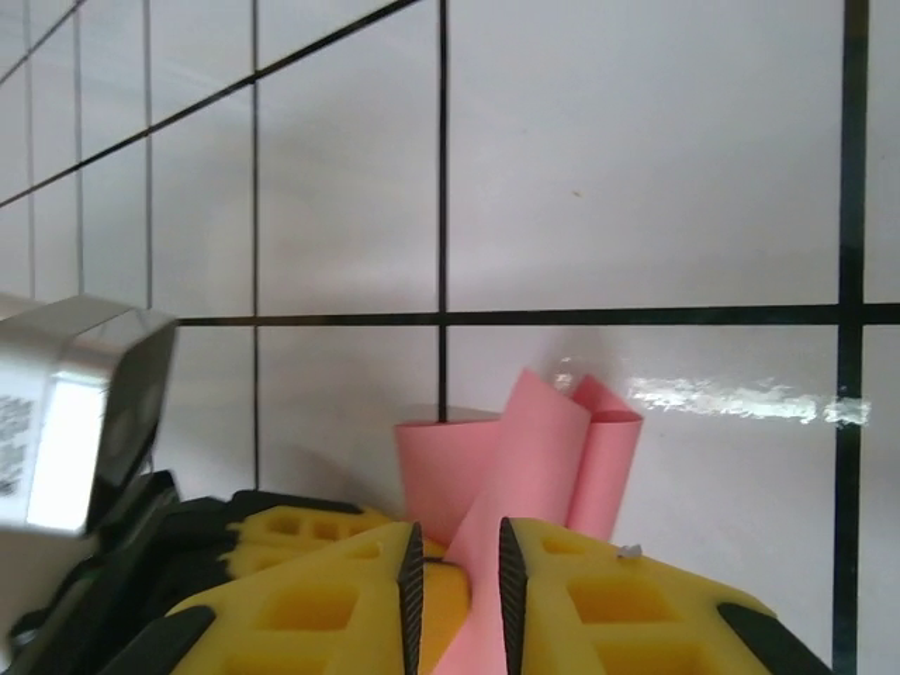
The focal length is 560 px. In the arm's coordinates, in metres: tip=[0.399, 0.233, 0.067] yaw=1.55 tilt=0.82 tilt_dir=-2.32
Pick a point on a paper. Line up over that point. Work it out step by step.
Paper: at (521, 466)
Spot straight below the gripper: (601, 489)
Gap right in the picture ≈ -0.020 m
Gap up in the picture ≈ 0.005 m
Picture right, in the arm's axes = (cos(yaw), sin(yaw)) = (cos(1.55), sin(1.55)) = (0.021, 1.000)
Picture up, in the arm's axes = (-sin(yaw), cos(yaw)) = (-1.000, 0.021)
Move = gap right × picture right + gap up × picture up = -0.020 × (0.021, 1.000) + 0.005 × (-1.000, 0.021) = (-0.005, -0.020) m
Target = tip + move = (0.399, 0.233) + (-0.005, -0.020) = (0.394, 0.213) m
Distance to move = √((-0.005)² + (-0.020)²) = 0.021 m
Lined up before moving (within 0.02 m)? 0.021 ≥ 0.02, so no
